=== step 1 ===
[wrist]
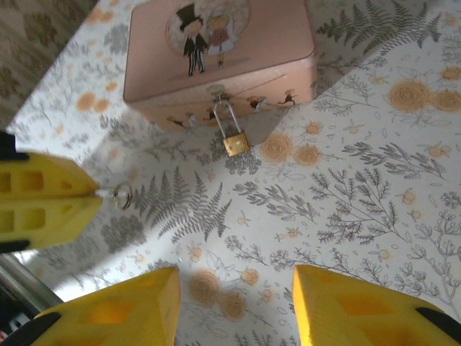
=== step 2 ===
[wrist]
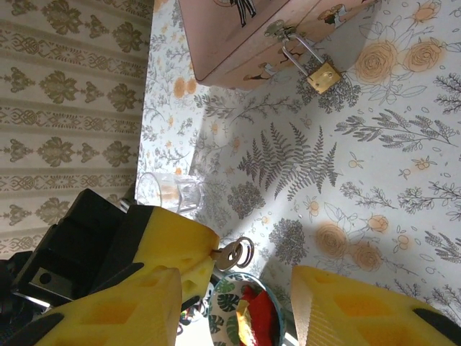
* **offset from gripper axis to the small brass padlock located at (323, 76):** 0.099 metres right; 0.039 metres up
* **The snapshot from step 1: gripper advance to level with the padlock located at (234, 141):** 0.277 metres
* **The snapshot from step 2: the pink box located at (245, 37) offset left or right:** 0.014 metres right
